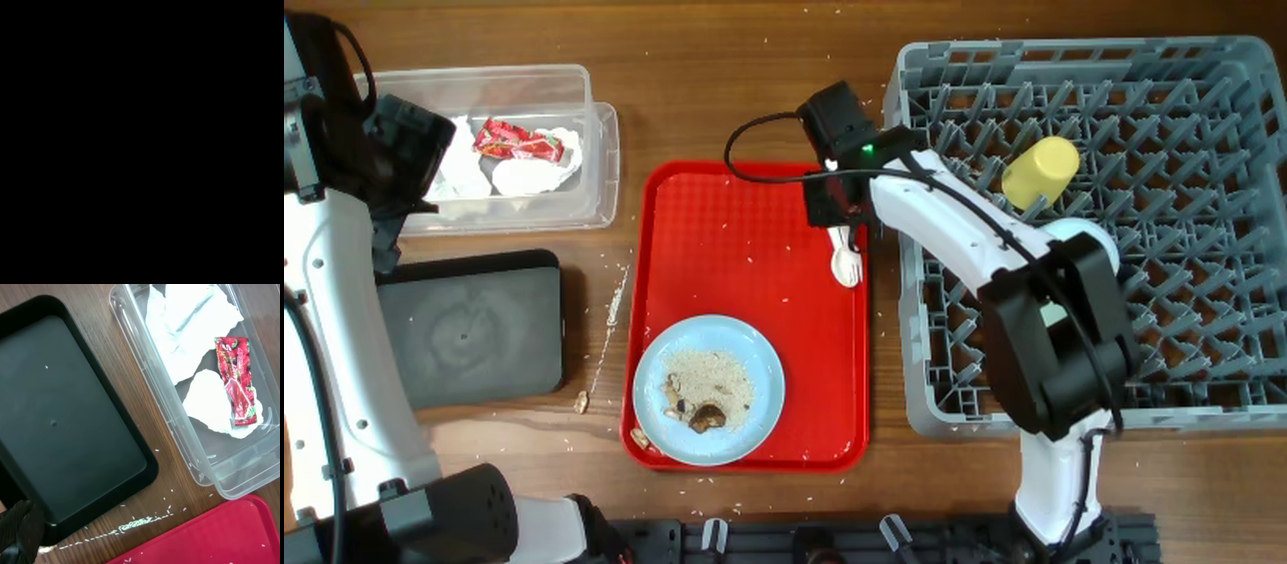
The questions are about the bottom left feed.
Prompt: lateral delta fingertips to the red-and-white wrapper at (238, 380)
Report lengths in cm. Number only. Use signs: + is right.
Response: +11.2

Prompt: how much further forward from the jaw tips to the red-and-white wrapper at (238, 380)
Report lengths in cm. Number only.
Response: 29.5

